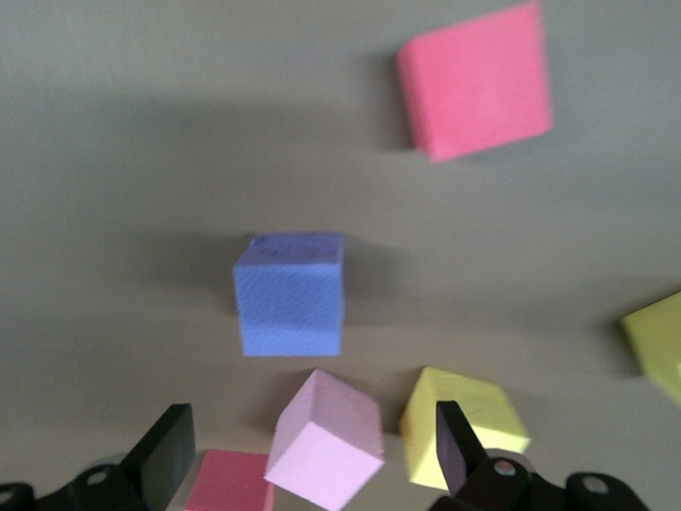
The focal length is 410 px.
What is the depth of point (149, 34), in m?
0.248
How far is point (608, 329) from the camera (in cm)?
30.9
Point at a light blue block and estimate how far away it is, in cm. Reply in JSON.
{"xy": [289, 272], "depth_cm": 22.7}
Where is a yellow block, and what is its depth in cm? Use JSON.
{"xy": [485, 405], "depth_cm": 29.7}
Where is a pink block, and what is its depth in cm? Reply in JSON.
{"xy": [474, 77], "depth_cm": 19.5}
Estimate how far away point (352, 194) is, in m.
0.279
